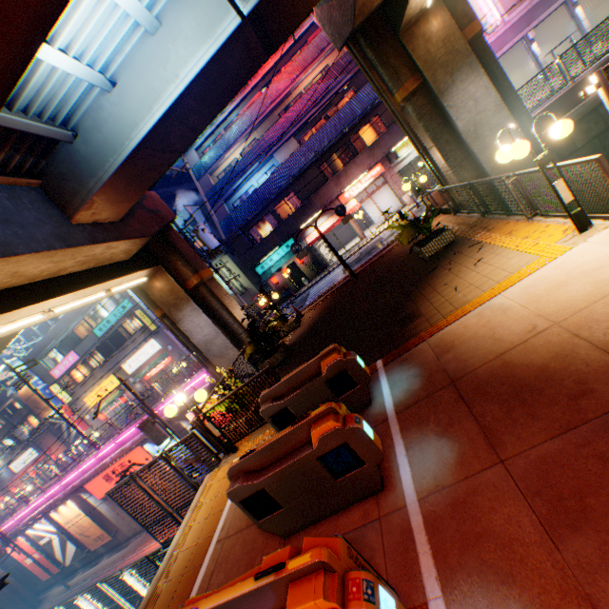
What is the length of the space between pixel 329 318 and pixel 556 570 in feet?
32.6

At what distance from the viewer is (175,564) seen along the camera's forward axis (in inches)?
215

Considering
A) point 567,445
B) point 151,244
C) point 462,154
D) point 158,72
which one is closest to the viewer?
point 567,445

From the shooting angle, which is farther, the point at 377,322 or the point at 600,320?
the point at 377,322

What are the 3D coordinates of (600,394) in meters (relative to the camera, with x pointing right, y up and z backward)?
(2.89, -0.88, -2.96)

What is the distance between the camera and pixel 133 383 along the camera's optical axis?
3183cm

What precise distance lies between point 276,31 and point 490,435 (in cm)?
1033

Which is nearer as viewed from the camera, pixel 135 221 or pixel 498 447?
pixel 498 447

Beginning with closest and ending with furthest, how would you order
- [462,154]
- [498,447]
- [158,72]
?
[498,447]
[158,72]
[462,154]

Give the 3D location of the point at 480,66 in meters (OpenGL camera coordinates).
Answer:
(5.87, 7.97, -10.19)

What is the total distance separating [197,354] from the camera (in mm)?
15375

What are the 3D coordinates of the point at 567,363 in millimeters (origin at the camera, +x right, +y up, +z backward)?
(2997, -677, -3469)

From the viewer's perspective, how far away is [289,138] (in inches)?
1010

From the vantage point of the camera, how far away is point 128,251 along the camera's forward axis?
37.6 feet

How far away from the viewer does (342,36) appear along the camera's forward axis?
33.7 feet

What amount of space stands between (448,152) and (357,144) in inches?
566

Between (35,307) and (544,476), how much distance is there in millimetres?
11077

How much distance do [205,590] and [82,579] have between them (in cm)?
3059

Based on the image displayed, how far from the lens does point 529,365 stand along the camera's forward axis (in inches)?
150

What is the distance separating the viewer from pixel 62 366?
33.1 meters

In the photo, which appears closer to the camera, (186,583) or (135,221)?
(186,583)

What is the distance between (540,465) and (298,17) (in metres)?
11.0

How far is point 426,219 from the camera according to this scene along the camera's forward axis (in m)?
10.1
